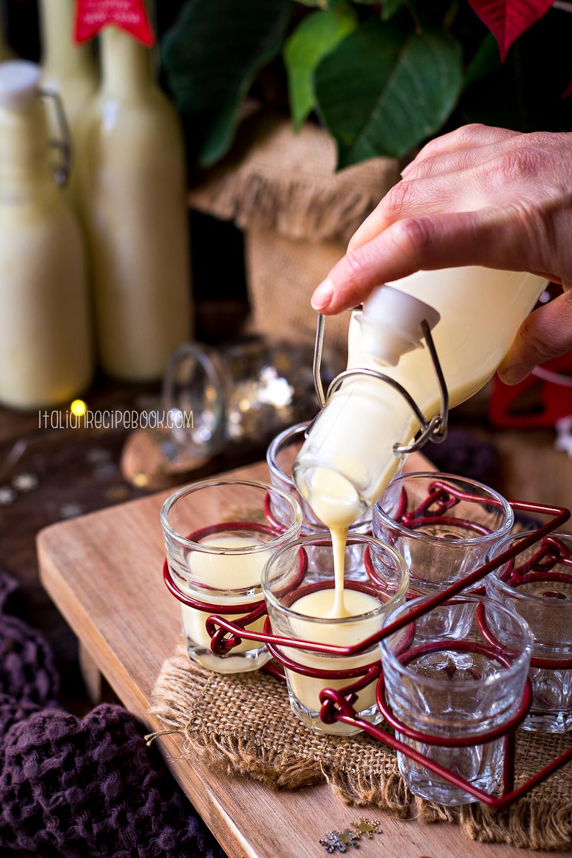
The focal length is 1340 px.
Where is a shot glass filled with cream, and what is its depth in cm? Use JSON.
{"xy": [331, 616], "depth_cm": 46.5}
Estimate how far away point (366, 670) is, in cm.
45.4
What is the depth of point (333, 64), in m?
0.66
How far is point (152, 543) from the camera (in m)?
0.59
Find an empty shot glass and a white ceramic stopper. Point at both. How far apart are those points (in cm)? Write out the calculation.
Empty shot glass: pixel (456, 694), depth ≈ 42.0 cm
White ceramic stopper: pixel (393, 324), depth ≈ 40.9 cm
Gap in the image plane ≈ 11.7 cm
Depth gap = 42.0 − 40.9 = 1.1 cm
Total distance = √(gap in the image plane² + depth gap²) = √(11.7² + 1.1²) = 11.8 cm
